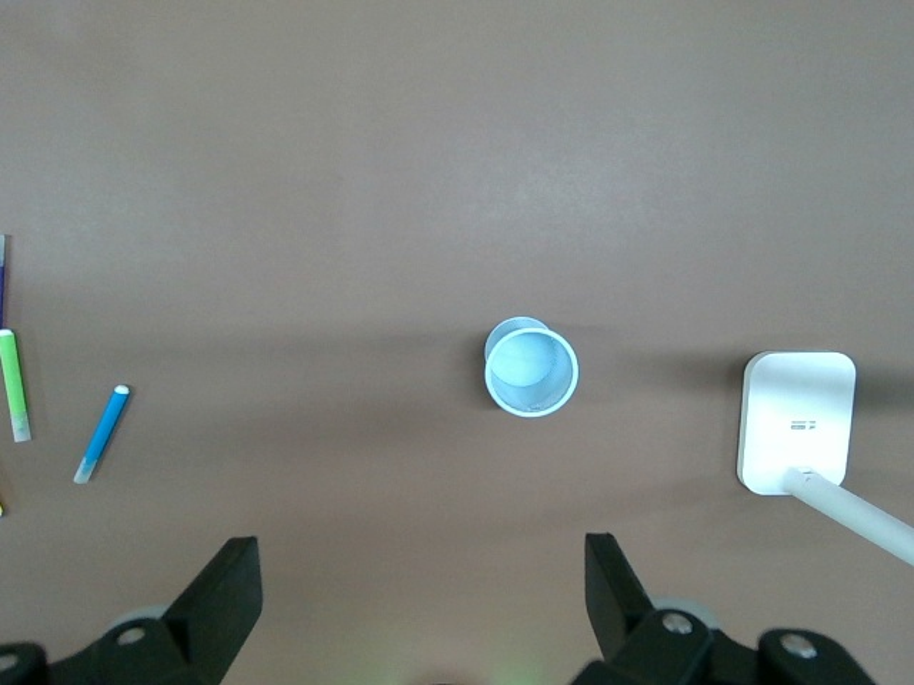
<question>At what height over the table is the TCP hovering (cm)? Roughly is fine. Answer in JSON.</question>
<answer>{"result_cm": 47}</answer>
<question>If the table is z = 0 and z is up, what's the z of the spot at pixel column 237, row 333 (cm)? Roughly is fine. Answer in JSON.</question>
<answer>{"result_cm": 0}</answer>
